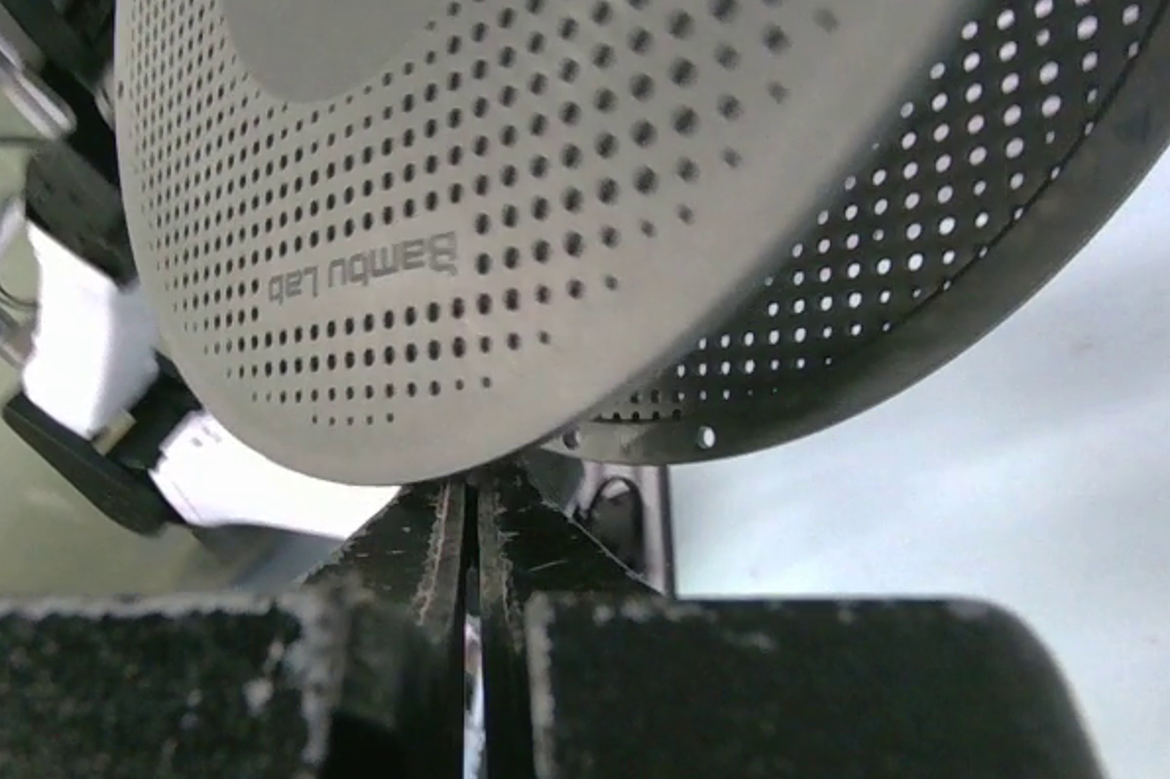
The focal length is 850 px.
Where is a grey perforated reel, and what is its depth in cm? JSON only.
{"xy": [559, 119], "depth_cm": 9.0}
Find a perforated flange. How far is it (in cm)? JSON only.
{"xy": [478, 164], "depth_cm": 9.8}
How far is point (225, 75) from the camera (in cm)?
15.0
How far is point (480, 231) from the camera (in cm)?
9.9
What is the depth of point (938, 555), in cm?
39.7
